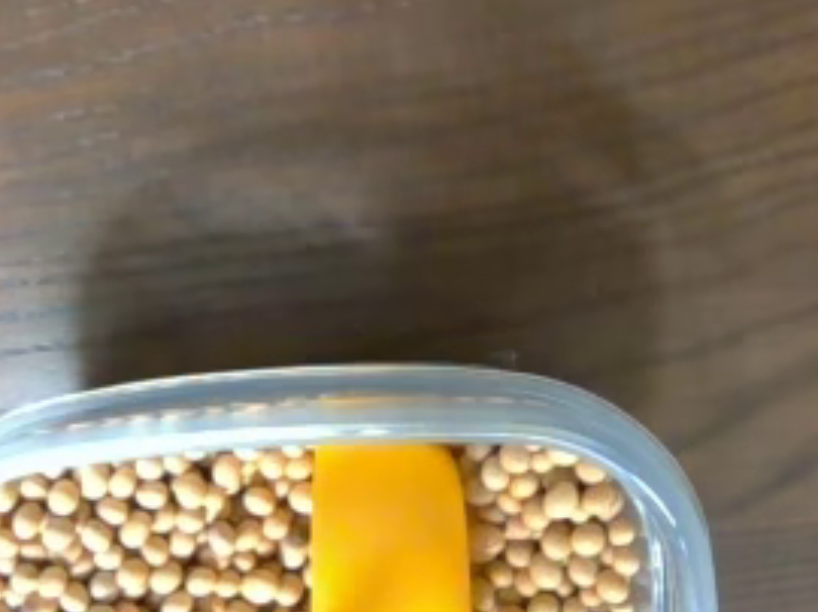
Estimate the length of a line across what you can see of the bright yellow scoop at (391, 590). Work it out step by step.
Actual size ~ 3.0 cm
Opposite edges: (313, 590), (468, 590)
Apparent size = 468 - 313 = 155 px
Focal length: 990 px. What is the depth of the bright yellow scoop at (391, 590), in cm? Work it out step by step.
Depth = focal length * actual size / apparent size = 990 * 3.0 / 155 = 19.2 cm
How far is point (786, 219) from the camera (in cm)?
24.7
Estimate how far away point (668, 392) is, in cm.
25.5
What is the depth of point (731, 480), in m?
0.259
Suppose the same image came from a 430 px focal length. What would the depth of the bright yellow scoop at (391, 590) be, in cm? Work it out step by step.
Depth = focal length * actual size / apparent size = 430 * 3.0 / 155 = 8.3 cm
